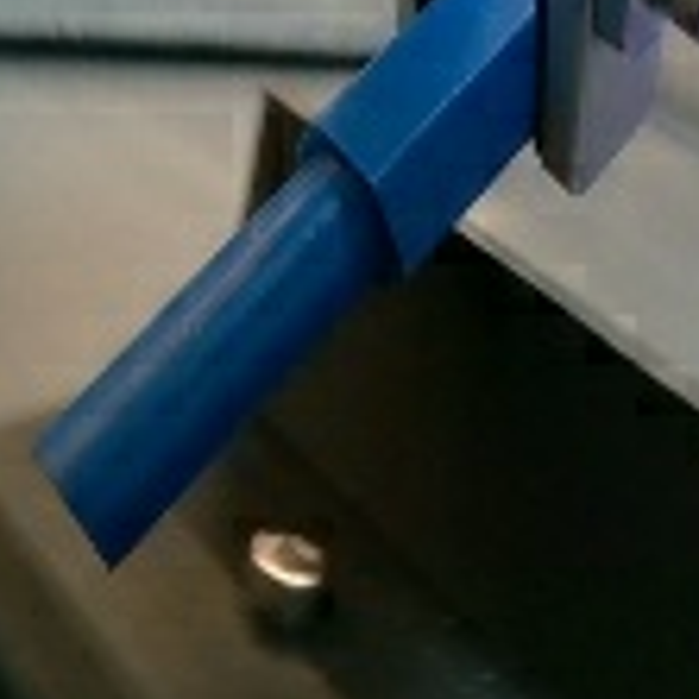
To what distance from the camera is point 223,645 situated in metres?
0.138

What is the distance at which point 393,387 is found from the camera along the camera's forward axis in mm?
161

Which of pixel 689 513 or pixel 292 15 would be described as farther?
pixel 292 15

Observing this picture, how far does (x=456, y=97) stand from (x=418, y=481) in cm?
5.2

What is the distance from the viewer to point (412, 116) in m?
0.126

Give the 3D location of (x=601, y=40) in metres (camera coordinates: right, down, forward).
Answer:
(0.032, -0.029, 0.121)

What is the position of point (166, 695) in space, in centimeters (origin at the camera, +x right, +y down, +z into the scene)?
(-2.3, 3.3, 12.9)

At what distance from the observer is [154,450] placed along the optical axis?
124 millimetres

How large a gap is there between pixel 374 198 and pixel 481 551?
0.050 meters

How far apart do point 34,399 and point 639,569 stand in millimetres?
107

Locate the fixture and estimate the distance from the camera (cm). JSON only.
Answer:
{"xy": [557, 626], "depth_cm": 14.4}

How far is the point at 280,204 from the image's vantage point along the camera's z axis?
0.126 metres

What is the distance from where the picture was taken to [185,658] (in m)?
0.135

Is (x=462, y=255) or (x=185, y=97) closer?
(x=462, y=255)

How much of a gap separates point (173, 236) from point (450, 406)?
0.366 feet

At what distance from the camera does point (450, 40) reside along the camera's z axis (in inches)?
5.14

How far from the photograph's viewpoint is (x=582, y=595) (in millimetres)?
141

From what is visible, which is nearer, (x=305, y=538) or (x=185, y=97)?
(x=305, y=538)
